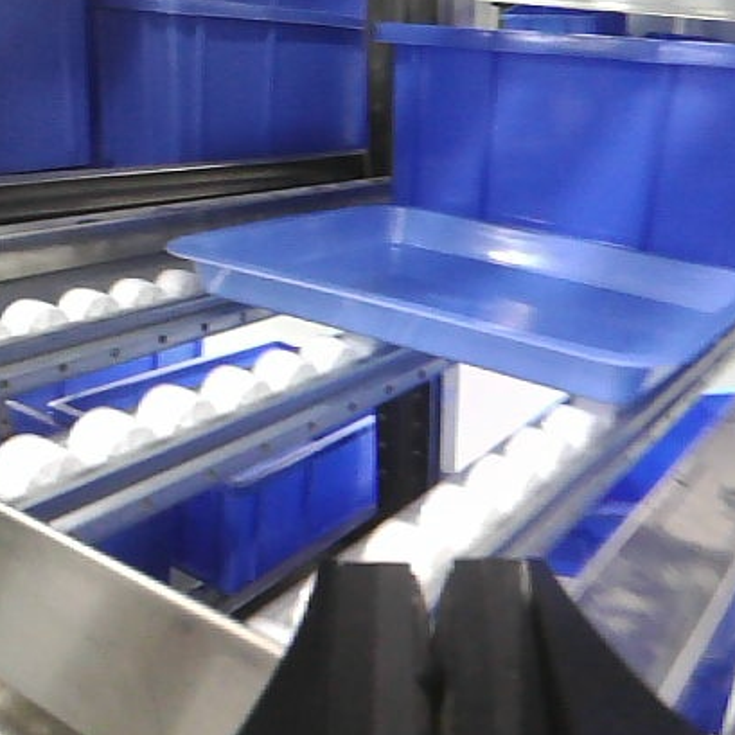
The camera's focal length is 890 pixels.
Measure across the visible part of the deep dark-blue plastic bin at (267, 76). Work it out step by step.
Actual size ≈ 28.6 cm
Edge pixels: (96, 79), (366, 75)
Apparent size = sqrt((366 - 96)^2 + (79 - 75)^2) = 270 px
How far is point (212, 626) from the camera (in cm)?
21.4
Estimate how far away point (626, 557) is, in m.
0.264
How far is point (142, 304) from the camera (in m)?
0.554
